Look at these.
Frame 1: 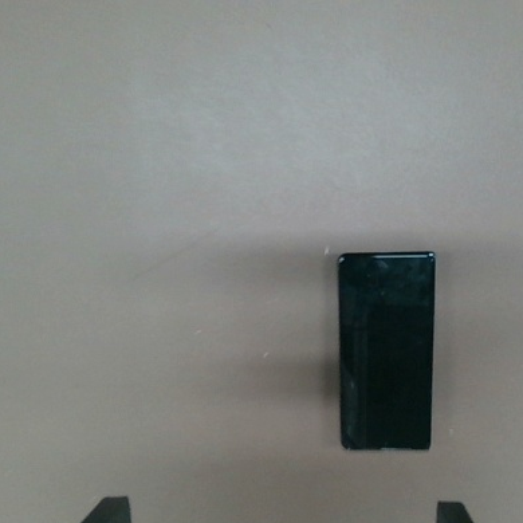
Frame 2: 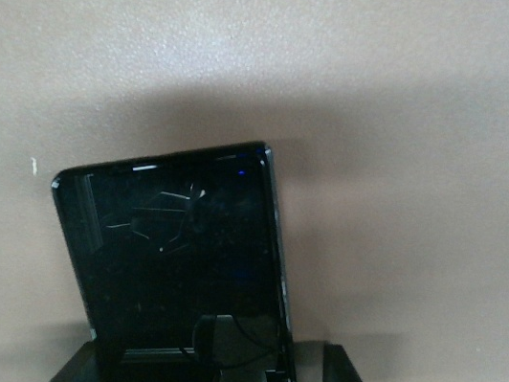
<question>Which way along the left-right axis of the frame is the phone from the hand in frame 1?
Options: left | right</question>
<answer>right</answer>
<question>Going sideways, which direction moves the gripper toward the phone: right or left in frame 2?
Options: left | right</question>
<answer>left</answer>
